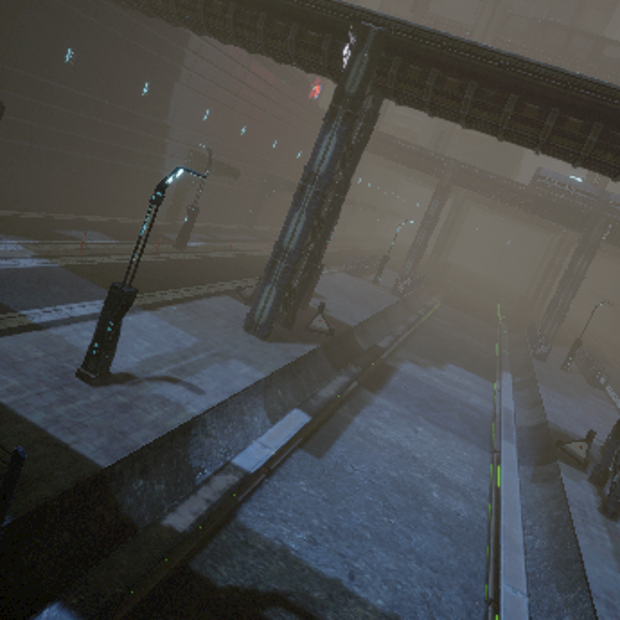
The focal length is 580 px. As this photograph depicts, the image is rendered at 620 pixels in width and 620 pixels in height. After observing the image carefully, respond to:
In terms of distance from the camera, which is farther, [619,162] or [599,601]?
[619,162]

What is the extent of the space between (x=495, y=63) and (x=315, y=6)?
22.7 ft

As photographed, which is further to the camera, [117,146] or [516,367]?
[516,367]

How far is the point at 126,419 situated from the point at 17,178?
1675 centimetres

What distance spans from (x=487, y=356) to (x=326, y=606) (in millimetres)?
32171

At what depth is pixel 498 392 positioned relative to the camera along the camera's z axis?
32174mm

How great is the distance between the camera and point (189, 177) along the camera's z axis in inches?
1400

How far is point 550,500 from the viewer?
777 inches

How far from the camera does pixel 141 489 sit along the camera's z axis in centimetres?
1223

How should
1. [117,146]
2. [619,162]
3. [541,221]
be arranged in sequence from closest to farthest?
[619,162] → [117,146] → [541,221]

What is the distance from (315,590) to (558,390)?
2635 cm

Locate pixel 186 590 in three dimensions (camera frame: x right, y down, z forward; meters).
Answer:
(-2.24, 4.99, 10.86)

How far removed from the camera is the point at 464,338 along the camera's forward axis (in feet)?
146

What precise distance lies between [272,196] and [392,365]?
1012 inches

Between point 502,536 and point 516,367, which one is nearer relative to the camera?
point 502,536

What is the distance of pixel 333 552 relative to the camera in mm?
13577

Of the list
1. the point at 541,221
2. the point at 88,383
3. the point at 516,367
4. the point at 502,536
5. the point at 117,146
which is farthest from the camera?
the point at 541,221

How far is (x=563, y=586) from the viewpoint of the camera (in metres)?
15.1

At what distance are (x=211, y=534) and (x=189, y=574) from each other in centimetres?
129

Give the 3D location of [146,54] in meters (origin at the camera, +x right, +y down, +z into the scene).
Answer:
(-8.30, -13.00, 28.06)

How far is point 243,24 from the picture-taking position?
20.6 metres

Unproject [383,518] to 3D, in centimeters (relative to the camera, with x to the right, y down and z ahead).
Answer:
(194, 543, 1578)

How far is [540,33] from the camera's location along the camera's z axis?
59402mm
